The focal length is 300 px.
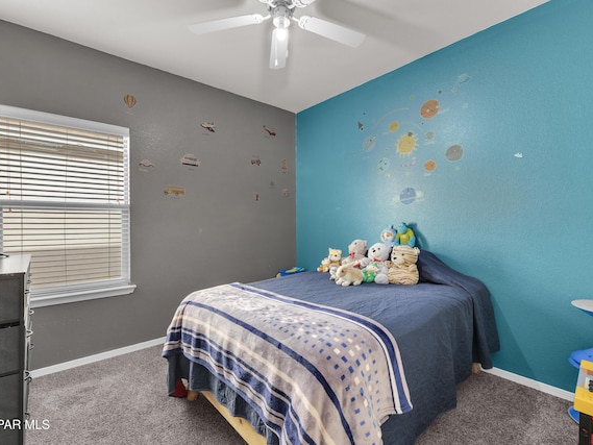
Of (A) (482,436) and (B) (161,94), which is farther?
(B) (161,94)

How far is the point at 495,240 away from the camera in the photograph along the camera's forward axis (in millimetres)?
2245

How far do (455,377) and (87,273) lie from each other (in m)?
2.96

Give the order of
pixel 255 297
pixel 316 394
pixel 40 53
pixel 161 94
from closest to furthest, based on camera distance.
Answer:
1. pixel 316 394
2. pixel 255 297
3. pixel 40 53
4. pixel 161 94

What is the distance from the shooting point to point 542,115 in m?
2.00

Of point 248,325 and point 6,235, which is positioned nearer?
point 248,325

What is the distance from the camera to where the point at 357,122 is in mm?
3258

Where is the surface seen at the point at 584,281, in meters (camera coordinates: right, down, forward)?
(1.85, 0.38, 1.85)

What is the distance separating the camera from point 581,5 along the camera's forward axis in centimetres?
185

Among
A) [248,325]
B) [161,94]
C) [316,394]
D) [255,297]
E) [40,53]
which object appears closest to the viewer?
[316,394]

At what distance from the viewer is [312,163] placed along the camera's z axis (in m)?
3.83

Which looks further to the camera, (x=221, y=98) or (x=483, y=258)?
(x=221, y=98)

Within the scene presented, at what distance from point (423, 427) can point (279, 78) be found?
3.07m

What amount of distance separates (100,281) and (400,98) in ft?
10.5

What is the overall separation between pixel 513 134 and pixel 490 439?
1.97m

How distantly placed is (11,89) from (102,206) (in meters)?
1.01

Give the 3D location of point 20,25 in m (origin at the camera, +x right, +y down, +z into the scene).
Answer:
(-2.04, -1.46, 2.34)

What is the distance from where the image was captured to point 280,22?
188 centimetres

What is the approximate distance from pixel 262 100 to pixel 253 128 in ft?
1.18

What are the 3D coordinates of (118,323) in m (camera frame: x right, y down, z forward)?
(-1.58, 0.90, 2.77)

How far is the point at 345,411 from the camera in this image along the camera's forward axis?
1.13 meters

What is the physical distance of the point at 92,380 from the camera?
7.57 ft

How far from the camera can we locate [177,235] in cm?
309
